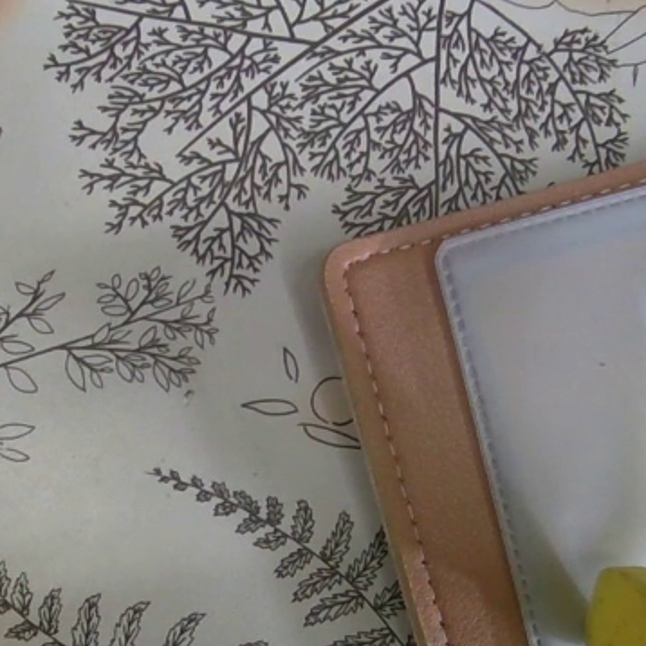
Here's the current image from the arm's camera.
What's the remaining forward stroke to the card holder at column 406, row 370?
0.019 metres
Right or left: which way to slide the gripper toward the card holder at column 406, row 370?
right
